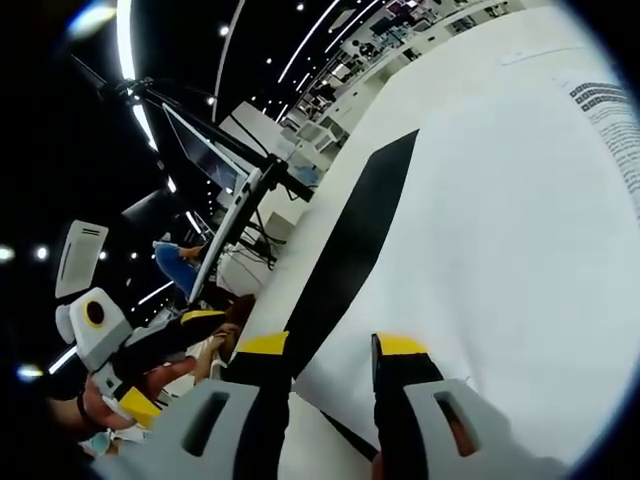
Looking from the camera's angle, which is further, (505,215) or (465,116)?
(465,116)

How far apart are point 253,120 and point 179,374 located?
488.2cm

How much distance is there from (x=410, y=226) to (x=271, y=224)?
66.67 inches

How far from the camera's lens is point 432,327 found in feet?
0.312

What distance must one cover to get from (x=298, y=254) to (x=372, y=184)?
0.158m

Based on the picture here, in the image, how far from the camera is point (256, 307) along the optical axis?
372mm

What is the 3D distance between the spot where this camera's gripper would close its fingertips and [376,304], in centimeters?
3.9

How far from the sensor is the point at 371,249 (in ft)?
0.603

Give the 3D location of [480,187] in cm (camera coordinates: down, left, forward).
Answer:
(-3.8, -10.2, 11.1)

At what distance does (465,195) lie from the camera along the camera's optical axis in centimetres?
12.1

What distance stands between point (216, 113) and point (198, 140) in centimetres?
452.0

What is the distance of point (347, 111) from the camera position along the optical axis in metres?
2.198

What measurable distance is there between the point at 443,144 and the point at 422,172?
40 millimetres

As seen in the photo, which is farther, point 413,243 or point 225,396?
point 413,243

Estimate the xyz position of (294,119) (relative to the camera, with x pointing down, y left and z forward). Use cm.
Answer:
(-304.9, 80.9, 446.0)

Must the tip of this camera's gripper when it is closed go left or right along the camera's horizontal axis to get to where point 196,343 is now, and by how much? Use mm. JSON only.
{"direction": "left", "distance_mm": 130}

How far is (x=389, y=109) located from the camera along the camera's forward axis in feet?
1.294

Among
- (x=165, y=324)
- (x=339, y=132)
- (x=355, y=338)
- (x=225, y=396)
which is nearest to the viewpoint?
(x=225, y=396)

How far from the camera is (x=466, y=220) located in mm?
111

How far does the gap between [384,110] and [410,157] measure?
31.3 cm

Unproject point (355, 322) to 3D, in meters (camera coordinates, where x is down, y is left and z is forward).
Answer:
(0.057, -0.020, 0.147)

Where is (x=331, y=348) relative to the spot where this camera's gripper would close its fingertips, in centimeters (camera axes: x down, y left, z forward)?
(1.8, 0.1, 2.4)

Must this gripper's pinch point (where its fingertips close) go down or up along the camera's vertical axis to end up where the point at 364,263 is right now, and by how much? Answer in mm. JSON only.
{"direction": "up", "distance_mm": 46}

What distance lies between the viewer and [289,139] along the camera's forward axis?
323.6 centimetres

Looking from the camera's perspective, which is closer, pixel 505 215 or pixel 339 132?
pixel 505 215

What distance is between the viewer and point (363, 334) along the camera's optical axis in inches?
5.26

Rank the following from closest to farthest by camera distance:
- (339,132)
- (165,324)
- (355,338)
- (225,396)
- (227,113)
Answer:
(225,396)
(355,338)
(165,324)
(339,132)
(227,113)
